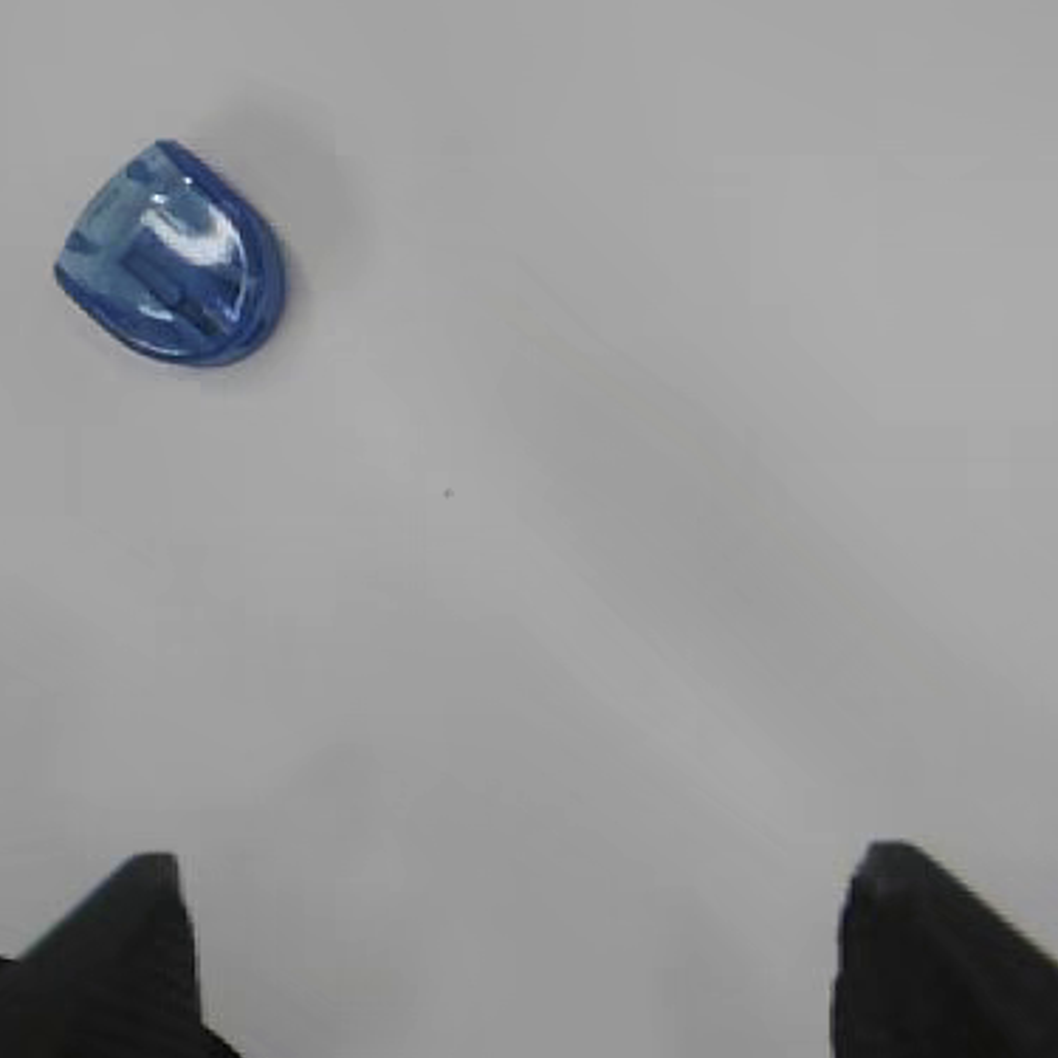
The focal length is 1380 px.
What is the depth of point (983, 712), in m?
0.283
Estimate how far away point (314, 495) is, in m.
0.286
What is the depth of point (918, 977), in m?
0.099
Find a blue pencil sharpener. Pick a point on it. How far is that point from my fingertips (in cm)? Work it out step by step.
Where the fingertips would meet: at (509, 887), depth: about 12.1 cm
Blue pencil sharpener: at (173, 263), depth: about 26.6 cm
Forward = object depth - fingertip depth = 26.6 - 12.1 = 14.5 cm
Right of the fingertips: about -6.6 cm
Down from the fingertips: about -8.9 cm
Total distance = sqrt(forward^2 + right^2 + down^2) = sqrt(14.5^2 + (-6.6)^2 + (-8.9)^2) = 18.2 cm
